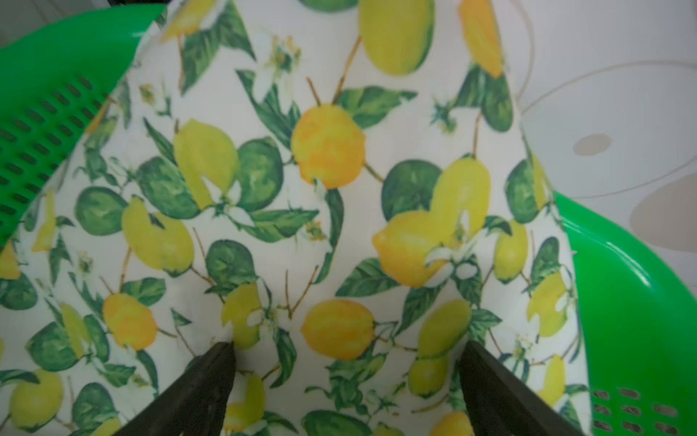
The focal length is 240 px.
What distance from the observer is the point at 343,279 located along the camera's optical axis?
82mm

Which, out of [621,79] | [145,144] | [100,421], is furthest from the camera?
[621,79]

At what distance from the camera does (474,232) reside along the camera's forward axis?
0.08 meters

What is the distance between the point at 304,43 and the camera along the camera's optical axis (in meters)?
0.07

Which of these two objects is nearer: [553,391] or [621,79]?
[553,391]

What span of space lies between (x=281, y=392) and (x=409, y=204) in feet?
0.27

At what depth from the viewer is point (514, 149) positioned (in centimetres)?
8.1

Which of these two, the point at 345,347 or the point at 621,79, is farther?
the point at 621,79

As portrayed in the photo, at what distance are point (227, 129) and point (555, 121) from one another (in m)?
0.19

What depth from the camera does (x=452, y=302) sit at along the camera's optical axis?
0.285 ft

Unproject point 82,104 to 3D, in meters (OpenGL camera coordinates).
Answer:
(-0.154, 0.062, -0.143)

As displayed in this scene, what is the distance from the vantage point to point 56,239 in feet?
0.32

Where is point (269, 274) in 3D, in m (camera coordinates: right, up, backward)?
(-0.026, -0.018, -0.085)

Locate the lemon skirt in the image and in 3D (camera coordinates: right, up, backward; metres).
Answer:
(327, 226), at (-0.006, -0.003, -0.079)

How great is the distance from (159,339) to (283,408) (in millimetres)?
55

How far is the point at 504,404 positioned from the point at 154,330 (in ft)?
0.41

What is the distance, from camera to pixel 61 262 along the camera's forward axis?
0.322ft

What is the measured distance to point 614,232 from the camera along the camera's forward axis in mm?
134
